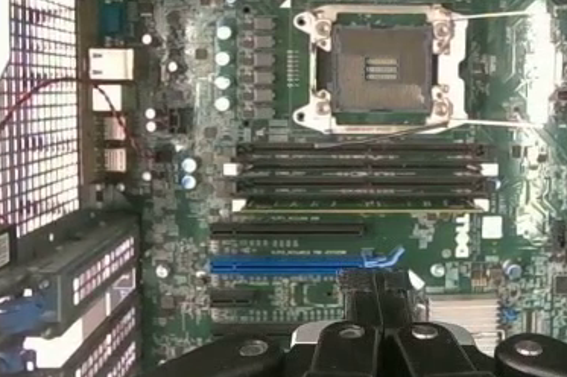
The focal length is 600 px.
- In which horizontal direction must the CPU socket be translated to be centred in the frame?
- Left
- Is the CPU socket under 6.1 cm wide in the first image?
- No
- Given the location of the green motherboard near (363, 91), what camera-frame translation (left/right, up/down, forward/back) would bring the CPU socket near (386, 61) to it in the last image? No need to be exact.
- 1 cm left, then 2 cm down, then 0 cm forward
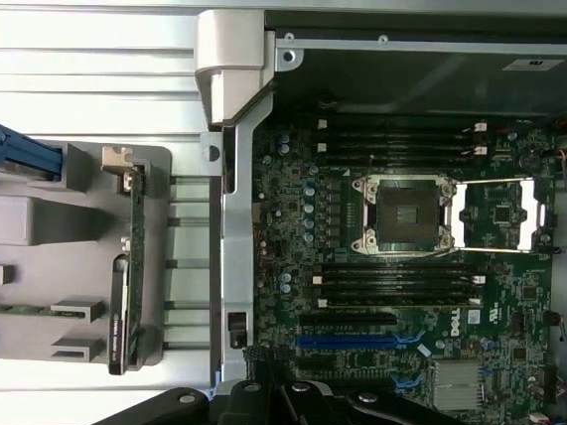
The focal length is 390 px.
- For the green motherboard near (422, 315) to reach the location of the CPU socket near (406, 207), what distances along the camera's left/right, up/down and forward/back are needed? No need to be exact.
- 2 cm left, then 10 cm up, then 1 cm back
